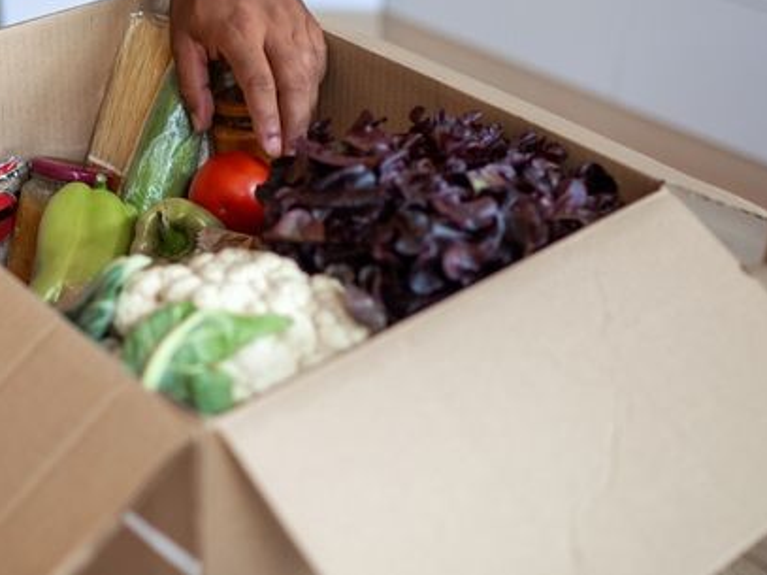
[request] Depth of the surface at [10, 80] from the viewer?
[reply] 1.61 m
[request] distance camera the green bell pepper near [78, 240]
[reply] 1.49 m
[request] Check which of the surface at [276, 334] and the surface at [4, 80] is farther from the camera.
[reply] The surface at [4, 80]
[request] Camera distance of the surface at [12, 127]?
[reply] 1.64 m
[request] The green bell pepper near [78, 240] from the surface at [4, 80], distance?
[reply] 0.18 m
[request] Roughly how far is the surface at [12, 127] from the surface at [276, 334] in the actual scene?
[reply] 0.47 m
